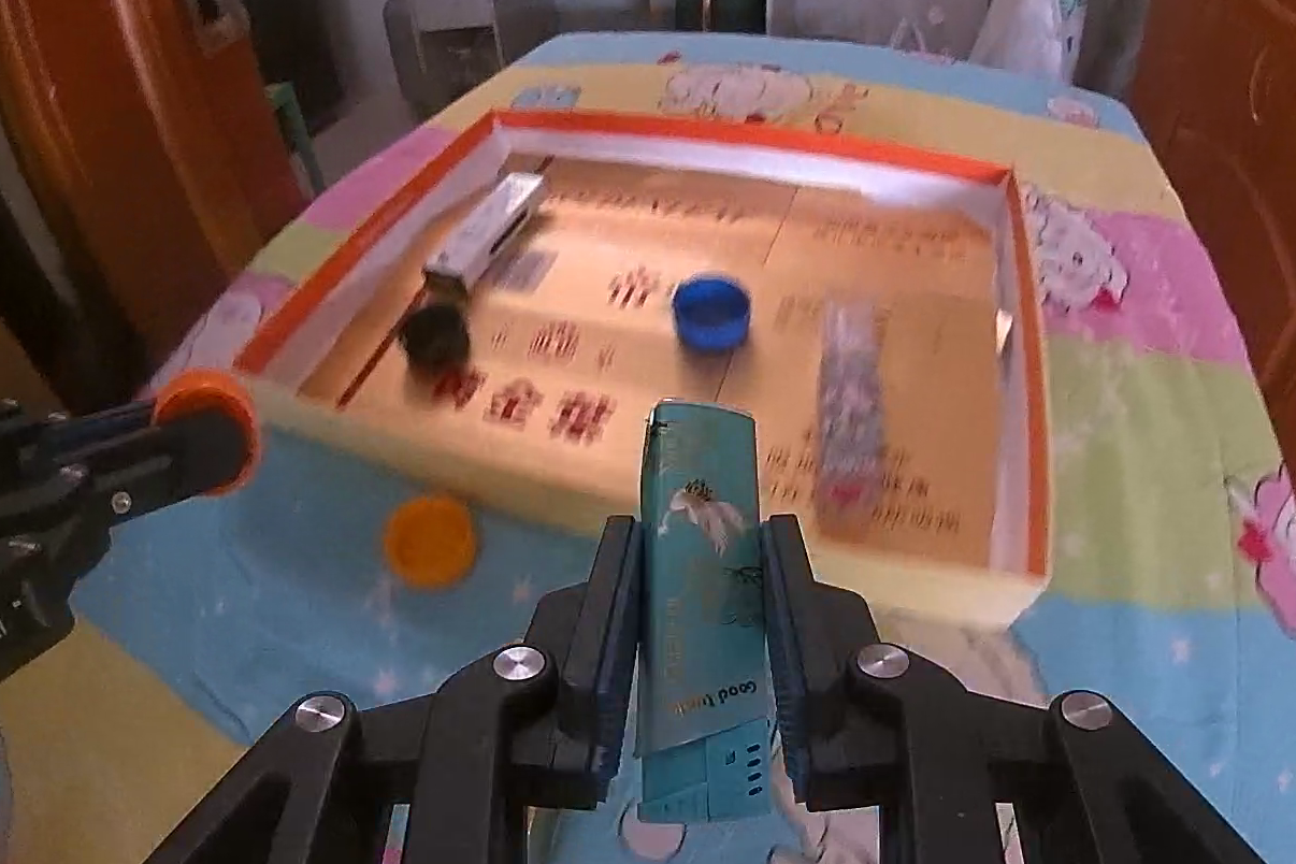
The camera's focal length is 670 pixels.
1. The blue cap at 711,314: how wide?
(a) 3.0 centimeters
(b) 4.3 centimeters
a
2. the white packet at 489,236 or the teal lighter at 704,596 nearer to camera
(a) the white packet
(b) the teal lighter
b
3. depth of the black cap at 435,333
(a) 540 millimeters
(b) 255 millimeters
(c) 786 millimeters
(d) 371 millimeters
b
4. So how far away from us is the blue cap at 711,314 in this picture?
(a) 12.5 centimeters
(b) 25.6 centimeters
b
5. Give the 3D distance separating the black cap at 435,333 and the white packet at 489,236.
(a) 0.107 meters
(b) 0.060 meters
b
